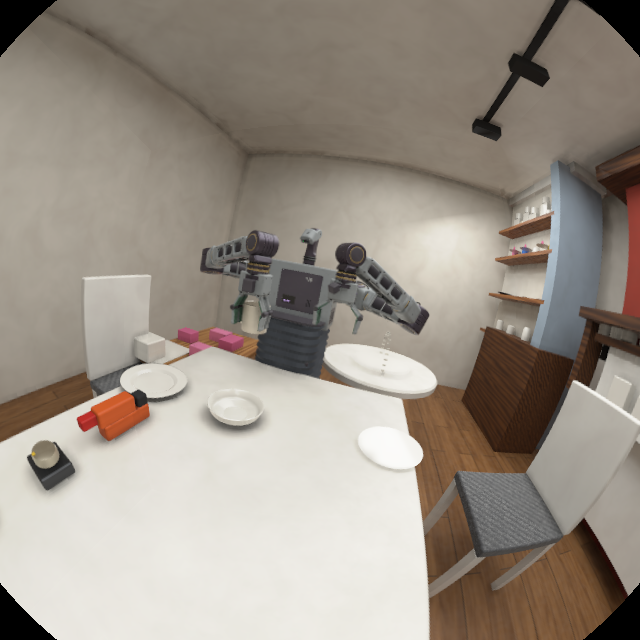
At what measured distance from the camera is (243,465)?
1.710 ft

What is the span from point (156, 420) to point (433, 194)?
148.57 inches

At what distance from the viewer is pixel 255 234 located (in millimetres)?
635

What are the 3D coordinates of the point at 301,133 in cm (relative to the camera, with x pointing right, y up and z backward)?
(-23.9, 240.7, -259.4)

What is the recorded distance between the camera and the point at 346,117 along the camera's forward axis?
207.8 cm

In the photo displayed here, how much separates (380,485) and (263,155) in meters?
4.32

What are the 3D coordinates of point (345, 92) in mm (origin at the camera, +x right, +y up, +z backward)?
(238, 2120, -1635)

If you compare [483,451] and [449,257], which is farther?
[449,257]

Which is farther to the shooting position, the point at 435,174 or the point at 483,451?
the point at 435,174

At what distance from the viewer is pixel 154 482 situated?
0.38m

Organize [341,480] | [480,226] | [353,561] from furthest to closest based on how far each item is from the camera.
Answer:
[480,226] > [341,480] > [353,561]

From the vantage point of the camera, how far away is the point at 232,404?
0.76 m

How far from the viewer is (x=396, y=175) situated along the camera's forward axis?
3027 millimetres

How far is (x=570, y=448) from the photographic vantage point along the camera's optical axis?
59.0 centimetres

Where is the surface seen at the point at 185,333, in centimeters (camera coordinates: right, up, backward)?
(-99.8, -10.0, -166.9)

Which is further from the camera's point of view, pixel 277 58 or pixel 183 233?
pixel 183 233

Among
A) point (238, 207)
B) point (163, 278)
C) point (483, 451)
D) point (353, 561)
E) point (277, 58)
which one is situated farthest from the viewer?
point (238, 207)

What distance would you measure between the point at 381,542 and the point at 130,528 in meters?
0.49

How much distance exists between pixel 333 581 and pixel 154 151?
3.17 m

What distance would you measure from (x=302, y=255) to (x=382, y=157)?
1.83 meters

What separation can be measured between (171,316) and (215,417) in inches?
108.11

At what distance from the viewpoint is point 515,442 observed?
1690 mm

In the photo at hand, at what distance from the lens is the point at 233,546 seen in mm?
299
